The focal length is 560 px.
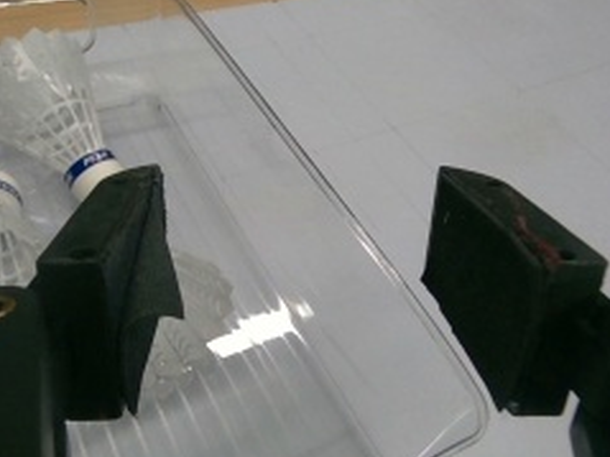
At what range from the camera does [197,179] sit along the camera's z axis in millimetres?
292

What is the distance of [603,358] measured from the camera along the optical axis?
77mm

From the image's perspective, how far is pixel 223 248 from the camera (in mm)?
268

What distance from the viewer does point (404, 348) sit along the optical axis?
0.600 ft

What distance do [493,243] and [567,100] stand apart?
37.8cm

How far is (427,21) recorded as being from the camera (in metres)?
0.450

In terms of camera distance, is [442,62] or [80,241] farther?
[442,62]

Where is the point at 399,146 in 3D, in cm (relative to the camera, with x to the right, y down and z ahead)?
(5.7, -5.0, 34.6)

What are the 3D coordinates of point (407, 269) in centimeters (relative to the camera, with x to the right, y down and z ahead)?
(5.2, 2.1, 28.6)

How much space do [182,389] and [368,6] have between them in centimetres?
34.3

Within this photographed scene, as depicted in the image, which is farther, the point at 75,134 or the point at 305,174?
the point at 75,134

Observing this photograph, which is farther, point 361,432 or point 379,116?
point 379,116

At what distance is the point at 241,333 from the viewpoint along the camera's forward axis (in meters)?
0.242

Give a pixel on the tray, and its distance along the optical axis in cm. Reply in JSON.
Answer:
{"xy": [292, 425], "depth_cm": 22.1}

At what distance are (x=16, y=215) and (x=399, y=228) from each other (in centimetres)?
18.9

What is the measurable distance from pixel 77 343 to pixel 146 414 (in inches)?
5.80

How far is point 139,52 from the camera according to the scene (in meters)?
0.313

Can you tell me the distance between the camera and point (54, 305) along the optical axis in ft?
0.246
